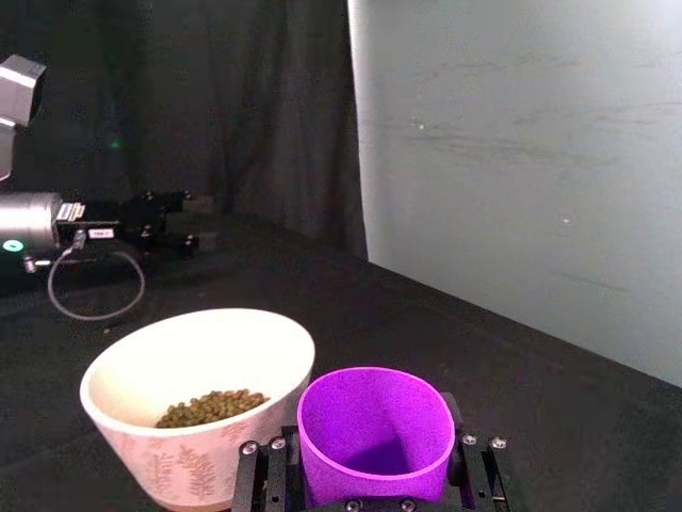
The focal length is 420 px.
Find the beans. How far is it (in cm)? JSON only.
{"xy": [214, 405], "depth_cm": 29.8}
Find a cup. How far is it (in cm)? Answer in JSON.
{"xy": [375, 432], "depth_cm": 16.2}
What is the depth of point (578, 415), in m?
0.32
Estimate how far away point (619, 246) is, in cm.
60.9
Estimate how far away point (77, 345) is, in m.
0.42
